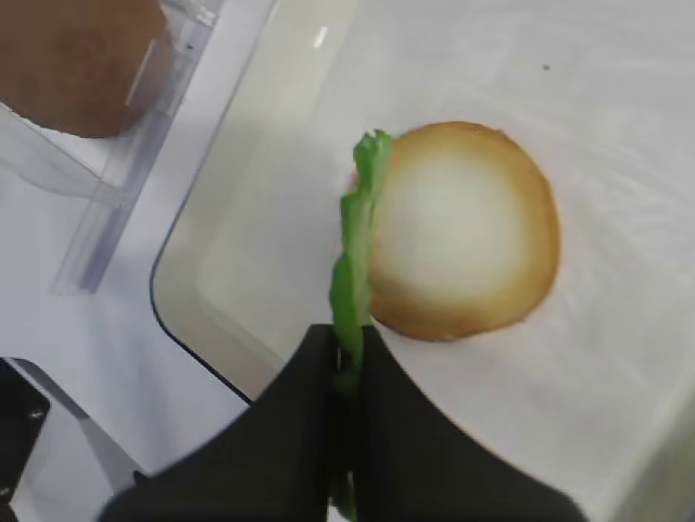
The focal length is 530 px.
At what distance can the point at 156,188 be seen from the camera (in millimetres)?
316

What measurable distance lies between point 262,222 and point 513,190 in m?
0.133

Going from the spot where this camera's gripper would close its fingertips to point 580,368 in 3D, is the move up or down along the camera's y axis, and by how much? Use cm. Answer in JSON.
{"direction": "down", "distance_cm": 2.7}

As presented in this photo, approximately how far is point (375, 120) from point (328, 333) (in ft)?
0.558

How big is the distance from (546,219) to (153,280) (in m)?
0.221

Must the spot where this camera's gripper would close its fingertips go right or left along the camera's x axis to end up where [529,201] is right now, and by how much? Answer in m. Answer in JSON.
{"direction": "right", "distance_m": 0.074}

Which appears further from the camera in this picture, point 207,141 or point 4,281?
point 4,281

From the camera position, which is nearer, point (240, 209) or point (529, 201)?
point (529, 201)

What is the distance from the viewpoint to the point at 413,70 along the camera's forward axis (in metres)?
0.255

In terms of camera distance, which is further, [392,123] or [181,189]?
[181,189]

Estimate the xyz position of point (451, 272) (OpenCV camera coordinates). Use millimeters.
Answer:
(43, 12, 228)

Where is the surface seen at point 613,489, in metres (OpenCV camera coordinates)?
(0.107, 0.100, 0.218)

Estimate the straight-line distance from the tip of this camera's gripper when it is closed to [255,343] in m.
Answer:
0.174

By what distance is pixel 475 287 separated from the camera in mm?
225

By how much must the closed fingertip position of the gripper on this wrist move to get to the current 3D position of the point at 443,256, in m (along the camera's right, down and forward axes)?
(0.041, -0.020, 0.107)

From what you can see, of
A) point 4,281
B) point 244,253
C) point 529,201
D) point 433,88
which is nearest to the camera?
point 529,201

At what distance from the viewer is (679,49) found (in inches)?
8.40

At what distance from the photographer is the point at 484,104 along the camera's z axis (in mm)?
241

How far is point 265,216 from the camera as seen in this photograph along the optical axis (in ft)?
0.938

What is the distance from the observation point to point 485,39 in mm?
242

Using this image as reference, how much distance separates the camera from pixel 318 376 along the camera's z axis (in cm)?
9.2

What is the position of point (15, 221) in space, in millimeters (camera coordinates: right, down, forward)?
(-228, -16, 364)

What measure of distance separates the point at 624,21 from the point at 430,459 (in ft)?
0.725

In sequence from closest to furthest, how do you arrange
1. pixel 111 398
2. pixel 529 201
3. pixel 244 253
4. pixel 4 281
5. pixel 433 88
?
pixel 529 201 → pixel 433 88 → pixel 244 253 → pixel 111 398 → pixel 4 281

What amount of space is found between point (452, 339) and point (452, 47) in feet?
0.441

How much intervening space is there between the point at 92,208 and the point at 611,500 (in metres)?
0.319

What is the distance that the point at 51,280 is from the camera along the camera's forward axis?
35.1 centimetres
